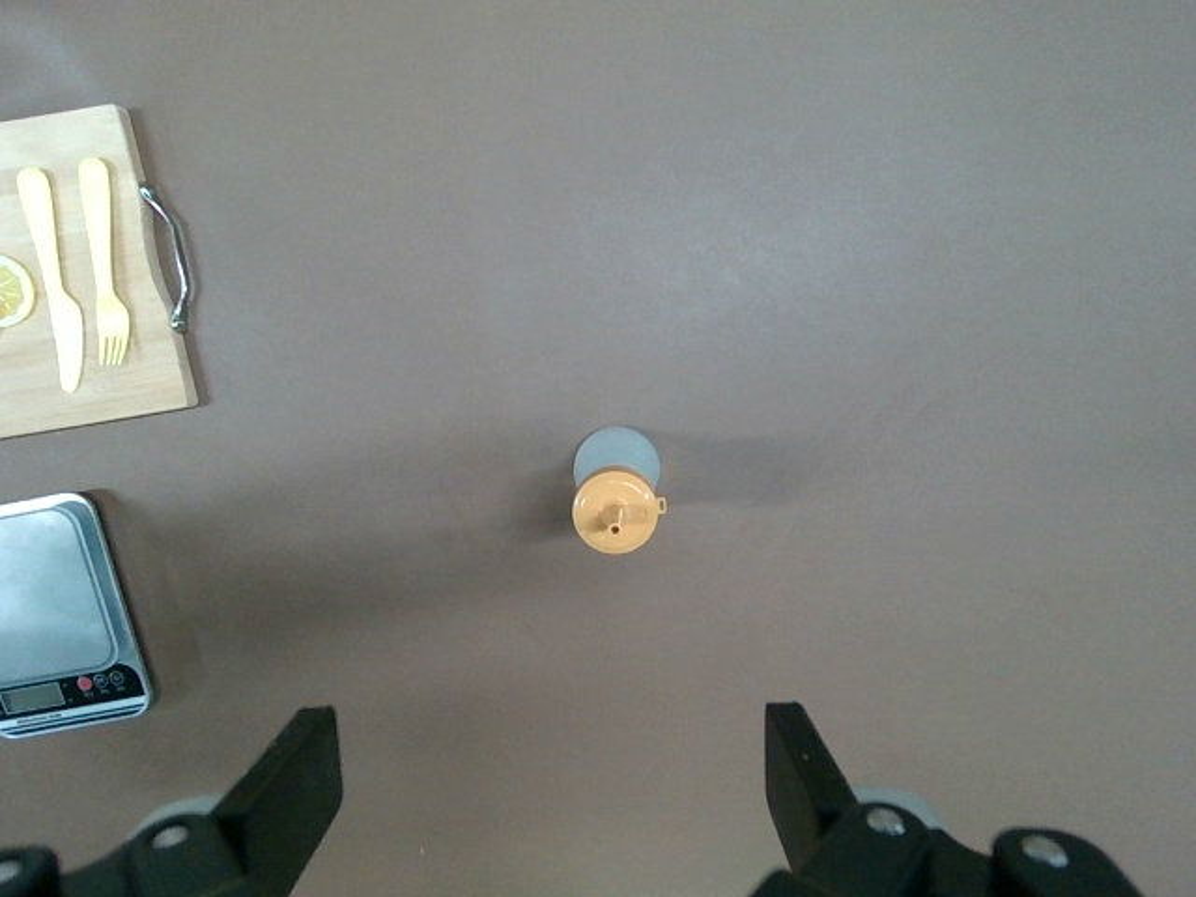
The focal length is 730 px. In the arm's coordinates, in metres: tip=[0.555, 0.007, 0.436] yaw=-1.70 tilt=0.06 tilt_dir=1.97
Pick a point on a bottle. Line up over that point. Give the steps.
Bottle: pixel (617, 494)
Where the gripper would land: (606, 479)
Error right in the picture ≈ 0.007 m
Error up in the picture ≈ -0.009 m
Picture right, in the arm's axes = (cos(yaw), sin(yaw)) = (cos(-1.70), sin(-1.70)) = (-0.129, -0.992)
Picture up, in the arm's axes = (-sin(yaw), cos(yaw)) = (0.992, -0.129)
Move = error right × picture right + error up × picture up = 0.007 × (-0.129, -0.992) + (-0.009) × (0.992, -0.129) = (-0.010, -0.006) m
Goal = tip + move = (0.555, 0.007) + (-0.010, -0.006) = (0.545, 0.001) m
Length of the move = √((-0.010)² + (-0.006)²) = 0.012 m
Lined up before moving (within 0.02 m)? 0.012 < 0.02, so yes
